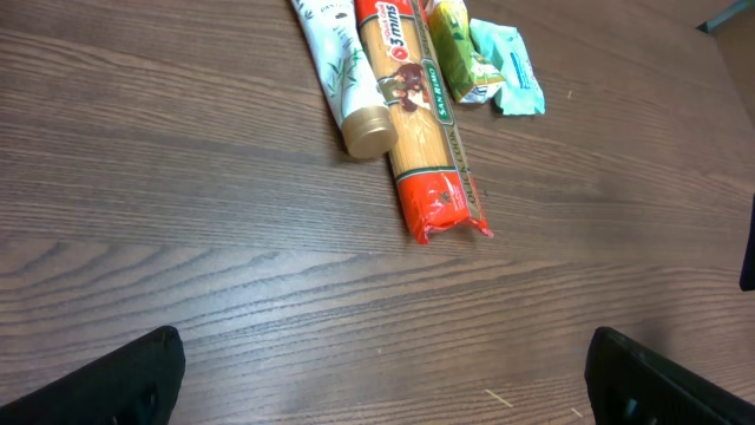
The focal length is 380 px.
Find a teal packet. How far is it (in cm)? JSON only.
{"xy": [520, 99], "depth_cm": 46.7}
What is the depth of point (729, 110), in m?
0.774
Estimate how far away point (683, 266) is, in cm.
53.1
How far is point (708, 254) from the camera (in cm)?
56.8
